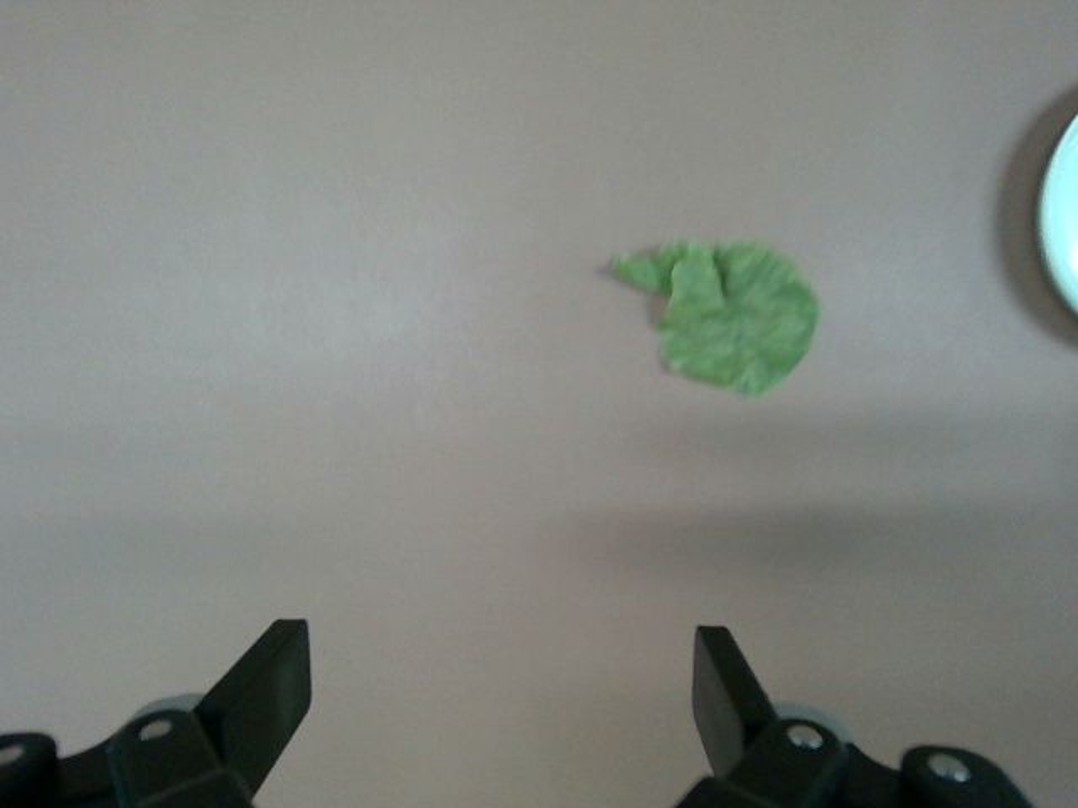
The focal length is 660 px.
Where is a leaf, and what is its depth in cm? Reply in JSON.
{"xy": [738, 320], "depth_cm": 45.6}
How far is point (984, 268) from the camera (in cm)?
45.5
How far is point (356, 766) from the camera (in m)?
0.495
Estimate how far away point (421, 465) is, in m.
0.476
